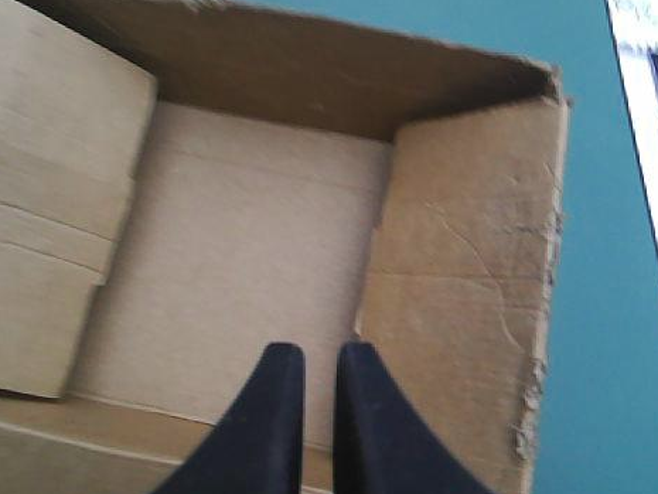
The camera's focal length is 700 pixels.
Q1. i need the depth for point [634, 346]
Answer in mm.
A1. 393

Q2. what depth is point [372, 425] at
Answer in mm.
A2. 92

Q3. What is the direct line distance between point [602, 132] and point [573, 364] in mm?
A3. 138

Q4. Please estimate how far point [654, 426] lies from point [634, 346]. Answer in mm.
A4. 42

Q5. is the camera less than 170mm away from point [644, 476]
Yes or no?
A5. No

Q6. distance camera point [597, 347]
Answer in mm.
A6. 391

